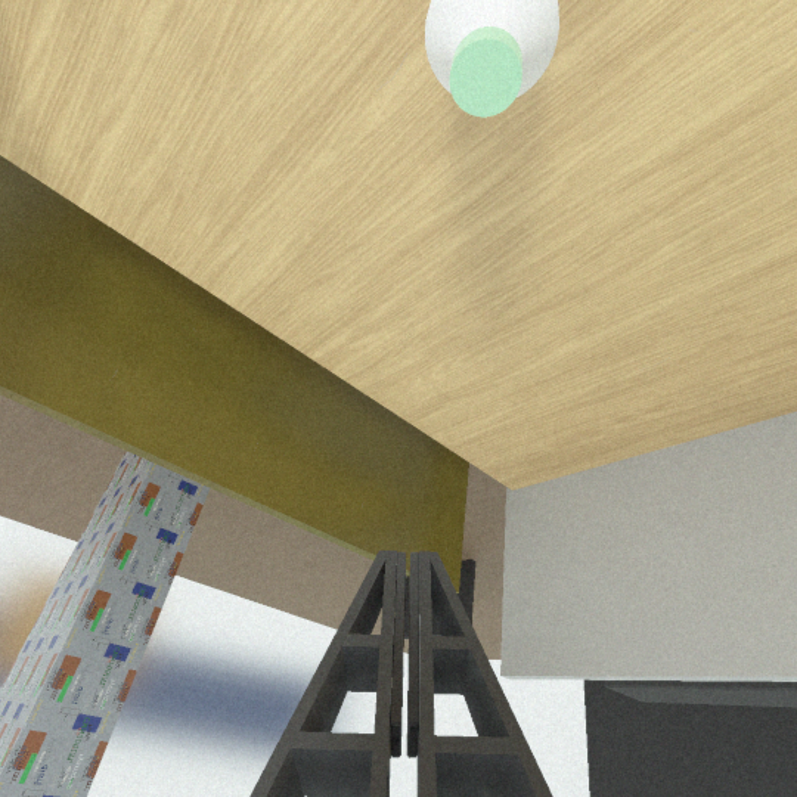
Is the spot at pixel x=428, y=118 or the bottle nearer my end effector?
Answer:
bottle
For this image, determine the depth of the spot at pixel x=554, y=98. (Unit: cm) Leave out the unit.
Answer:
35.5
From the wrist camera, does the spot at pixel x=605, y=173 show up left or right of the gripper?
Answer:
right
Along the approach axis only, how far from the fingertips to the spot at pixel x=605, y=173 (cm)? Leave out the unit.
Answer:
35.1
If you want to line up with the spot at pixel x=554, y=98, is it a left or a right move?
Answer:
right
